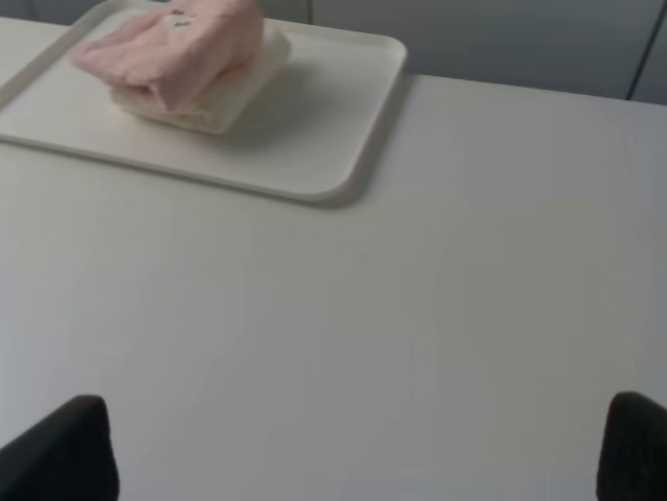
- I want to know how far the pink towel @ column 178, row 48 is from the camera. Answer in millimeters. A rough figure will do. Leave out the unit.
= 572
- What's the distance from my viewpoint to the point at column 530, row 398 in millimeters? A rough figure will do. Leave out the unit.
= 406
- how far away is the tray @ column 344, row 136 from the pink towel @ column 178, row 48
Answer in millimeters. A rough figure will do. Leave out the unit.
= 167
